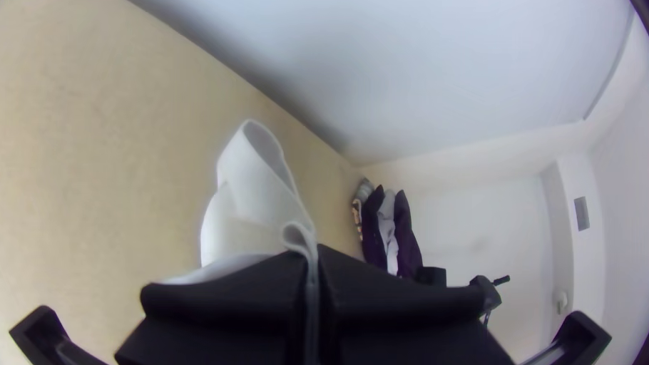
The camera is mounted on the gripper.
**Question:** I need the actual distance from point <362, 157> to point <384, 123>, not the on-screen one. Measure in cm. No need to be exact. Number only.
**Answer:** 30

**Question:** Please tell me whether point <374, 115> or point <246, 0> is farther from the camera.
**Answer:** point <374, 115>

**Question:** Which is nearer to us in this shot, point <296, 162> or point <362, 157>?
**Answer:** point <296, 162>

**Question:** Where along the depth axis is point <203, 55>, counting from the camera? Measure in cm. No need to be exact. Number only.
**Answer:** 28

